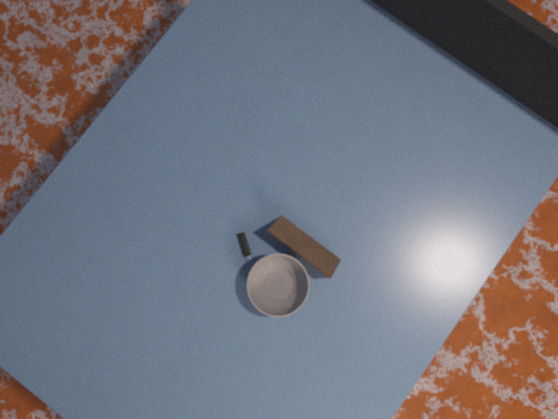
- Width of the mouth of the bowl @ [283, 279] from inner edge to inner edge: 9.8cm
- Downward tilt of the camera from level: 83 degrees
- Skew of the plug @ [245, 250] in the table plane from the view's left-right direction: 72 degrees
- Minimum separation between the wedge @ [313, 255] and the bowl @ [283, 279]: 0.9cm
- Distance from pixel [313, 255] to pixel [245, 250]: 12.0cm
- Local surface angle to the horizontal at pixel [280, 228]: 55 degrees
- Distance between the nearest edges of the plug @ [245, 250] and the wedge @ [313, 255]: 4.0cm
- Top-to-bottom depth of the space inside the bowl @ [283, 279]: 4.2cm
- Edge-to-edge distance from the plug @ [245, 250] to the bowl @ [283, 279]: 2.4cm
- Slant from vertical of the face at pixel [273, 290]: 90 degrees
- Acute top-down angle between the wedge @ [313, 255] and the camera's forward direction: 50 degrees
